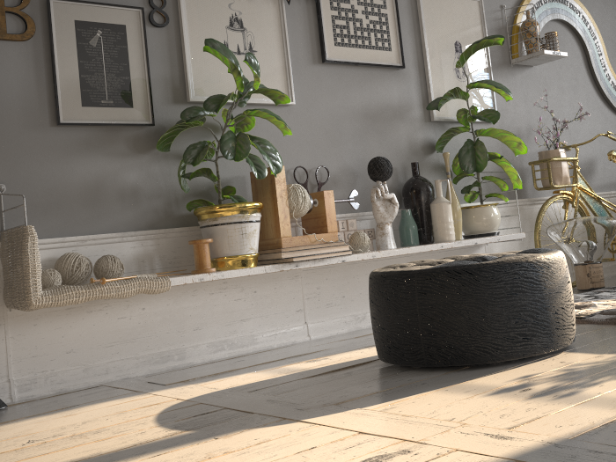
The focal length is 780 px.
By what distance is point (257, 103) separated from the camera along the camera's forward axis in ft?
12.3

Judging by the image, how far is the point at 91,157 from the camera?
129 inches

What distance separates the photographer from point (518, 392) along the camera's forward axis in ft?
6.84

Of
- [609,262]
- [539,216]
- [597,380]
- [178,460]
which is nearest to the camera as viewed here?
[178,460]

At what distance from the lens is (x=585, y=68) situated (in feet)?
17.9

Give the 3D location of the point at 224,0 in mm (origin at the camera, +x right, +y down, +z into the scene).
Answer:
(-396, -1100, 3688)

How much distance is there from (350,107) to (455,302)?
187 centimetres

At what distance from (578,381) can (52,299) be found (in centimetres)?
180

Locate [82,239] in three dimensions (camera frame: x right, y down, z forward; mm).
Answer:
(-903, 32, 3207)

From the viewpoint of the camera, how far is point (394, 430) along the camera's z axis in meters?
1.85

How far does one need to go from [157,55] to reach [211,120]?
1.23 ft

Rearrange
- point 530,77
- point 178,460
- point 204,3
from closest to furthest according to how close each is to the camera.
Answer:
point 178,460 < point 204,3 < point 530,77

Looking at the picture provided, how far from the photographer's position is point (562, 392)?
203 cm

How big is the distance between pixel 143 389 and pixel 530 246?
113 inches

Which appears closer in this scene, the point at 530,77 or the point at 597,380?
the point at 597,380

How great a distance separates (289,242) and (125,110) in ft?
2.99

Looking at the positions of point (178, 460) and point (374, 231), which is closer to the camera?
point (178, 460)

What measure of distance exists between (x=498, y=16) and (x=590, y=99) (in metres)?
1.07

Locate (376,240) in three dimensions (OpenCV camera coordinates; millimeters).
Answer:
(348, 48, 3957)

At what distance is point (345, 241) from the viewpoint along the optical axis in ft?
12.8

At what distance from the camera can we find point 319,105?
4006 mm

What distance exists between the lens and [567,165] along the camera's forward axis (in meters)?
4.81
